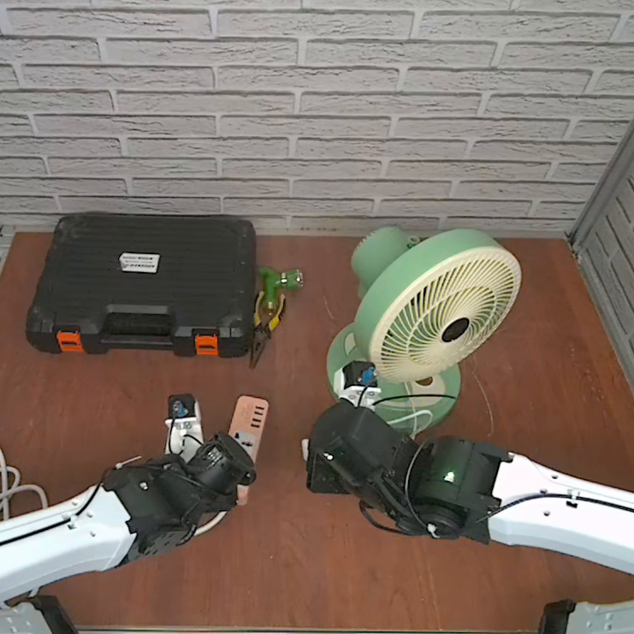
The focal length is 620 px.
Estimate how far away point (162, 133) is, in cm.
109.0
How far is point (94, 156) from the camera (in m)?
1.13
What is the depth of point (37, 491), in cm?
89.2
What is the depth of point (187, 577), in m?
0.83
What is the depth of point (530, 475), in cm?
51.8
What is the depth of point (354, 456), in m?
0.57
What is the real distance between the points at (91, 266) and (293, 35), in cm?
50.6
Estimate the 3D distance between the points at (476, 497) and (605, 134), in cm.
84.7
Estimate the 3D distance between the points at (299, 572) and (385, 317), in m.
0.37
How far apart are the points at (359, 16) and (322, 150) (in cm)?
25.3
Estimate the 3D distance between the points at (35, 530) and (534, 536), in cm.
40.7
